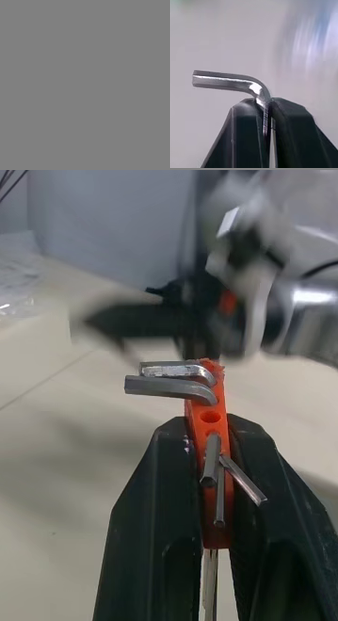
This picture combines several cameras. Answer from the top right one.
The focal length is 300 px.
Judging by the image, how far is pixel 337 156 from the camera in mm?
69

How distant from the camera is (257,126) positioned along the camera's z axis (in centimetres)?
7.6

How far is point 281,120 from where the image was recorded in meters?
0.08

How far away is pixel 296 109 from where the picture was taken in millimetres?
84

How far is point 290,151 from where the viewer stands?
0.07 meters

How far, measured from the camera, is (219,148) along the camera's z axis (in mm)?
70
